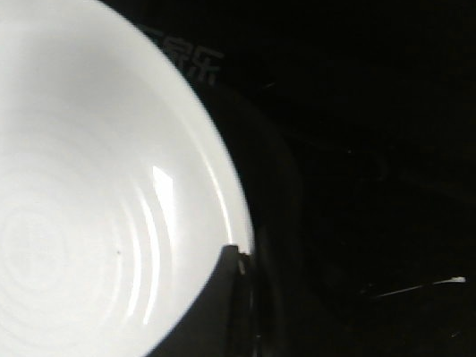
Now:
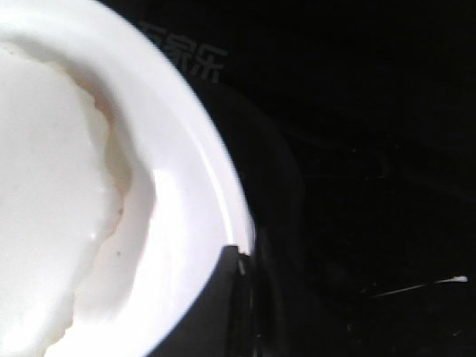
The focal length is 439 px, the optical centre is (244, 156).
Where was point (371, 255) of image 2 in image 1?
[367, 255]
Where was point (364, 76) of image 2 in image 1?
[360, 78]
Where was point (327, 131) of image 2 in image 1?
[323, 133]
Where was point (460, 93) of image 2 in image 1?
[455, 95]
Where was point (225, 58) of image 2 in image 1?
[221, 60]
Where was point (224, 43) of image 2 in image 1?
[220, 45]
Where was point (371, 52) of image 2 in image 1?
[367, 54]
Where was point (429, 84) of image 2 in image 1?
[424, 86]
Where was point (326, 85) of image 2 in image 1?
[322, 87]
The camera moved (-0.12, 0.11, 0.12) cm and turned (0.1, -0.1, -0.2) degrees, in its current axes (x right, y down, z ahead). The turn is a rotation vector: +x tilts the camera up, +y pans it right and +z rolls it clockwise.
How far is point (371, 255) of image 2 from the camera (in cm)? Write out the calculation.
In image 1: (367, 255)
Lens distortion: small
With the camera's turn undone = (367, 255) rotated by (-0.1, 0.1, 0.2) degrees = (368, 256)
Shift in x = 368 - 371 = -3 px, too small to triangulate
Estimated depth: about 17.8 cm
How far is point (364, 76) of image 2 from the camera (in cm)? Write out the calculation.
In image 1: (360, 78)
Lens distortion: small
With the camera's turn undone = (360, 78) rotated by (-0.1, 0.1, 0.2) degrees = (361, 79)
Shift in x = 361 - 364 = -3 px, too small to triangulate
Estimated depth: about 18.1 cm
